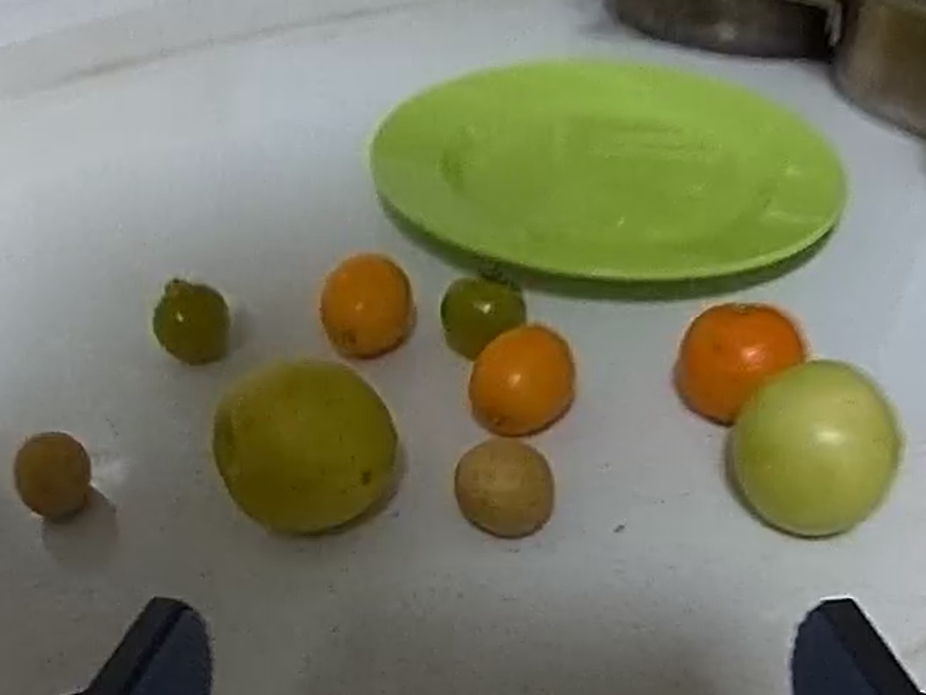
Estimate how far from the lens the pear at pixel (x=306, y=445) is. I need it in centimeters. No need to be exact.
22cm.

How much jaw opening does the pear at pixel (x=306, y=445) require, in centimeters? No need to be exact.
5cm.

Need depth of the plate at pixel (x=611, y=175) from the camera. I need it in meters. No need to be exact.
0.40m.

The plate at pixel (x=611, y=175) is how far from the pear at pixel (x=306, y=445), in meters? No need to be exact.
0.24m.

